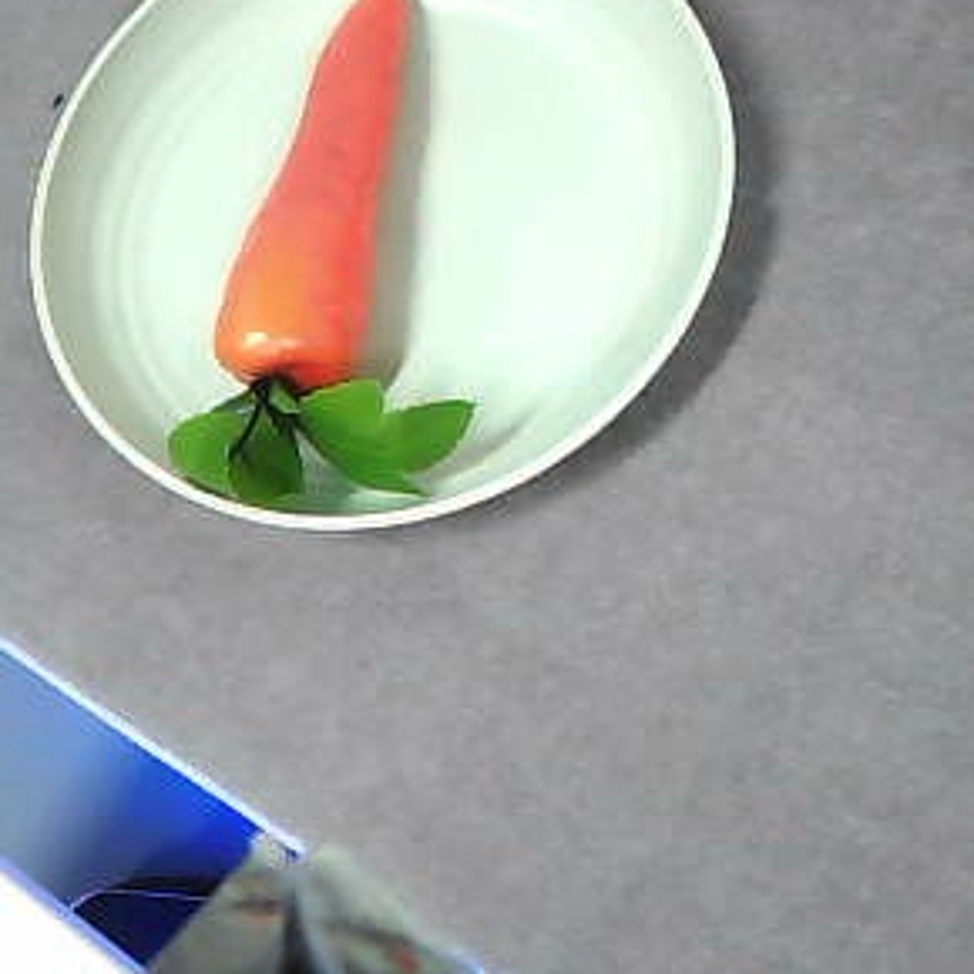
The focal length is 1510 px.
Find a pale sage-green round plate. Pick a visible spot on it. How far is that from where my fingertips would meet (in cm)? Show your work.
Where the fingertips would meet: at (294, 888), depth ≈ 13.4 cm
Pale sage-green round plate: at (555, 199), depth ≈ 43.1 cm
Ahead = object depth − fingertip depth = 43.1 − 13.4 = 29.7 cm
Right of the fingertips ≈ 7.4 cm
Down from the fingertips ≈ -13.9 cm
Straight-line distance = √(ahead² + right² + down²) = √(29.7² + 7.4² + (-13.9)²) = 33.6 cm
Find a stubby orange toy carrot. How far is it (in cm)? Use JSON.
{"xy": [293, 314], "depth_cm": 40.4}
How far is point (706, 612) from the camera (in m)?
0.39
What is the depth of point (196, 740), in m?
0.42
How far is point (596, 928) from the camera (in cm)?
37.3
